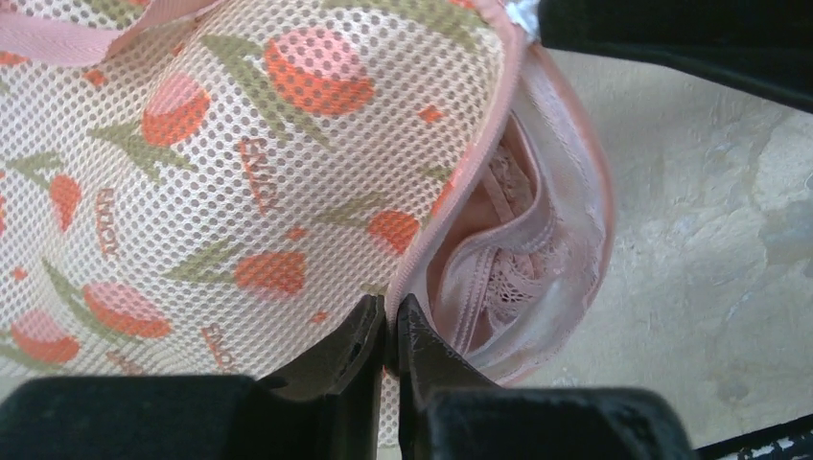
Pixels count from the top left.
[request] Work out how far the gripper fingertips are from the bag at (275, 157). (in metres) Answer in a sentence.
[reply] It's 0.063 m.
[request] how much further forward from the jaw tips to the pink fabric strap
(in metres) Tell me briefly.
[reply] 0.049 m more.
[request] In this wrist-cam shot, is the pink fabric strap right of the fingers?
[reply] nope
